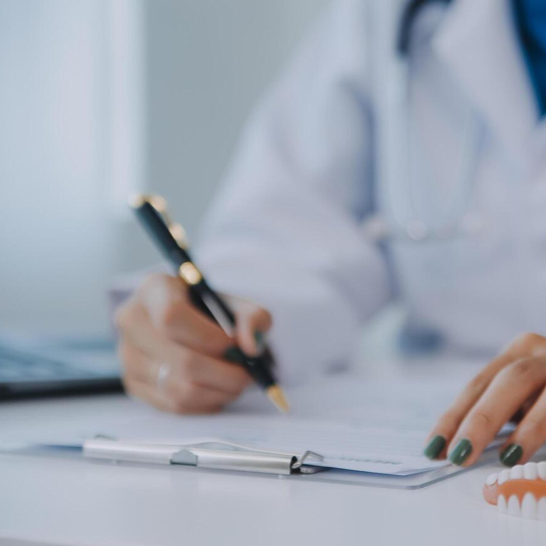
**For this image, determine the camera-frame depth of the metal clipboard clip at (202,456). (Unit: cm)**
I'd say 48.3 cm.

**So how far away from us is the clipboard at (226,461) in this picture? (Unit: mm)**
About 478 mm from the camera.

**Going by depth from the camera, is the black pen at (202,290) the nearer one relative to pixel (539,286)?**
Yes.

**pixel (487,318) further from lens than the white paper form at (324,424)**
Yes.

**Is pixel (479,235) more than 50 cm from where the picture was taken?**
Yes.

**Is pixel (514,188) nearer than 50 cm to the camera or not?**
No.

